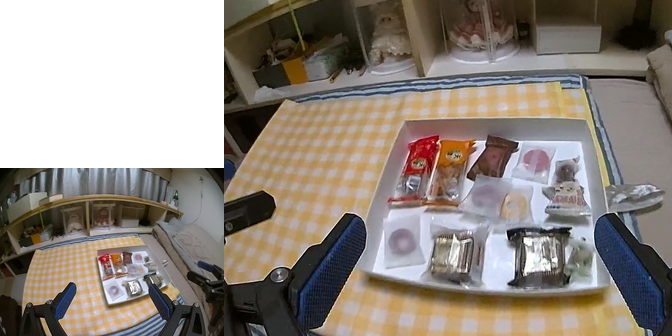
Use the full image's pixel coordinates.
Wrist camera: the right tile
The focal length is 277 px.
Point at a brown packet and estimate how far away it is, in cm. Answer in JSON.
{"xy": [491, 157], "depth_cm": 42.7}
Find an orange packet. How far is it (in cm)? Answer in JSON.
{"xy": [450, 171], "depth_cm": 40.4}
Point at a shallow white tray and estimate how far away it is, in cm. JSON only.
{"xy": [491, 122], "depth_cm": 44.6}
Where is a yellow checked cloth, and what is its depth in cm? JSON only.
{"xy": [341, 146], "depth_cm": 49.3}
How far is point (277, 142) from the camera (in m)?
0.510
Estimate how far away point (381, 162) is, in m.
0.455
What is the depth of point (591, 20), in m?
0.622
